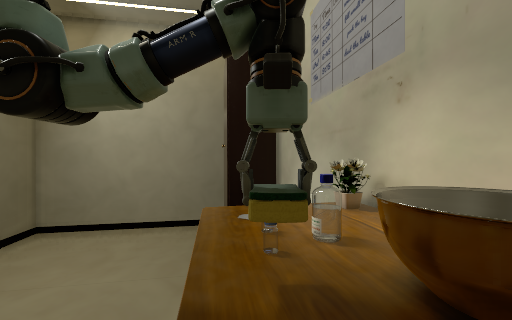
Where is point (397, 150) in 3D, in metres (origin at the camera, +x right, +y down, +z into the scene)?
(0.454, -0.030, 0.745)

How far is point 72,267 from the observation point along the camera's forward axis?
76.58 inches

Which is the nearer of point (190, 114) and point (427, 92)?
point (427, 92)

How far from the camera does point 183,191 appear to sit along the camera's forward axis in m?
3.14

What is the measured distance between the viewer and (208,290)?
0.31 m

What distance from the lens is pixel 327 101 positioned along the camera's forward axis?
1.21m

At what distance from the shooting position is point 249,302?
28.0 cm

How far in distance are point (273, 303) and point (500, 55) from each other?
0.65 metres

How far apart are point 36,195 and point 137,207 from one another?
117.0 cm

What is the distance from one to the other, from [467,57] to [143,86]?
692 millimetres

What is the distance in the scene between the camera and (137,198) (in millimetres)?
3045

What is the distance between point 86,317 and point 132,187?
190.3cm

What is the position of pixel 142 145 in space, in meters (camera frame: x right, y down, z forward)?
(-1.493, -0.191, 3.054)

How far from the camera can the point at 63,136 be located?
9.503 feet

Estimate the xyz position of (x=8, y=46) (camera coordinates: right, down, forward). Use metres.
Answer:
(-0.266, -0.122, 0.250)

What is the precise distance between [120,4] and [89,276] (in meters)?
2.83

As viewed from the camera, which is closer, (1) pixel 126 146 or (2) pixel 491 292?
(2) pixel 491 292

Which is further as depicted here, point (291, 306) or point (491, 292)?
point (291, 306)

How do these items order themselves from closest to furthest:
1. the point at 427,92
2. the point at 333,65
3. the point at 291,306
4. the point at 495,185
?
the point at 291,306 < the point at 495,185 < the point at 427,92 < the point at 333,65

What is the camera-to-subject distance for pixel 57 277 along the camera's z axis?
5.841 feet

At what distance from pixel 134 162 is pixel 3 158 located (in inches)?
47.64

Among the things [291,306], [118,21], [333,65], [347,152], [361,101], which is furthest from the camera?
[118,21]

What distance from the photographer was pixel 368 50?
884 millimetres
